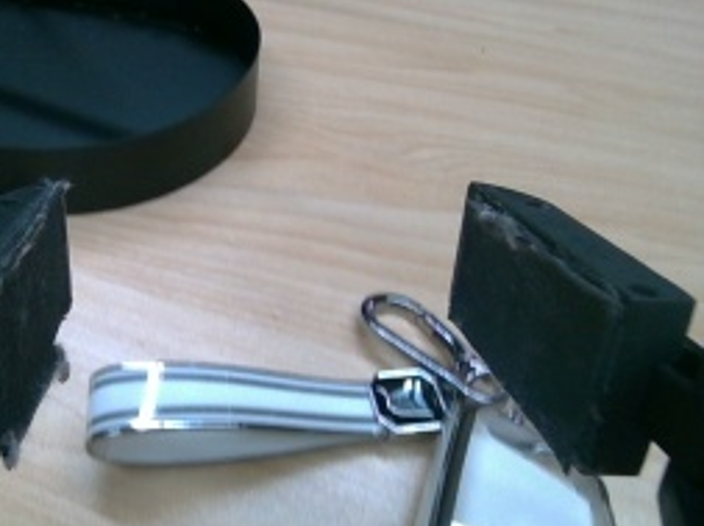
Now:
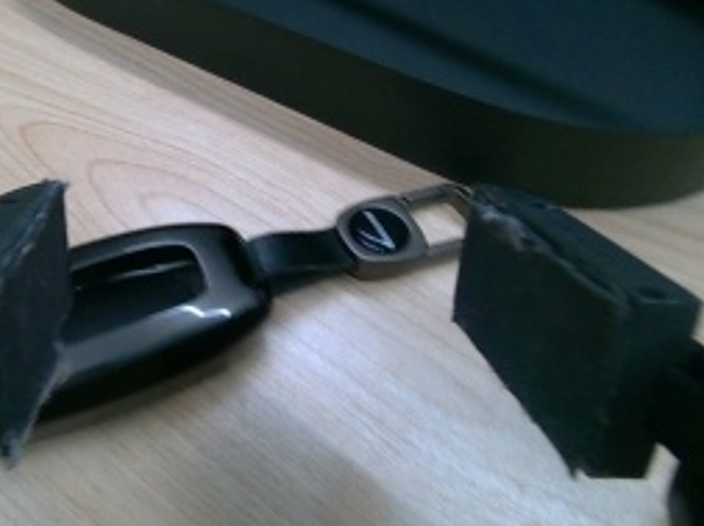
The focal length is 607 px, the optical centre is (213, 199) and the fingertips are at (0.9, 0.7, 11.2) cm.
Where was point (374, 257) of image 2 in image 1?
out of view
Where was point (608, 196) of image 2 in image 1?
[113, 199]
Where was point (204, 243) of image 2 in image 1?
out of view
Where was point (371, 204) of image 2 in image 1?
out of view
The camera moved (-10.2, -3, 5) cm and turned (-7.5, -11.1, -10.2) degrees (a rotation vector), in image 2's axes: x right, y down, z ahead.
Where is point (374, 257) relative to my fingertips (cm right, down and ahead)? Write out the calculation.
Same point in image 1: out of view, so can't triangulate
Depth ~ 14.9 cm
Right of the camera = (x - centre x) * depth / focal length = (374 - 213) * 14.9 / 607 = 4.0 cm
Down from the camera = (y - centre y) * depth / focal length = (257 - 199) * 14.9 / 607 = 1.4 cm
Offset = (right, down, depth) - fingertips = (4.0, 1.4, 14.9) - (0.9, 0.7, 11.2) = (3.1, 0.7, 3.7) cm
Between the fingers? no
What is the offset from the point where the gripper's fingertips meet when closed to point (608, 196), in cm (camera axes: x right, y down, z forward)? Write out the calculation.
Same point in image 1: (113, 199)
Lens distortion: small
Corrected for the turn = (113, 199) rotated by (7.5, 11.1, 10.2) degrees = (239, 112)
Shift in x = 239 - 608 = -369 px
Pixels from centre = 239 - 213 = 26 px
Depth = (focal length * move right - pixels from centre * move ahead) / shift = (607 * (-10.2) - 26 * 5) / (-369) = (-6191.4 - 130) / (-369) = -6321.4 / (-369) = 17.1 cm
Right of the camera = (x - centre x) * depth / focal length = (608 - 213) * 17.1 / 607 = 11.1 cm
Down from the camera = (y - centre y) * depth / focal length = (196 - 199) * 17.1 / 607 = -0.1 cm
Offset = (right, down, depth) - fingertips = (11.1, -0.1, 17.1) - (0.9, 0.7, 11.2) = (10.2, -0.8, 5.9) cm
Between the fingers? no
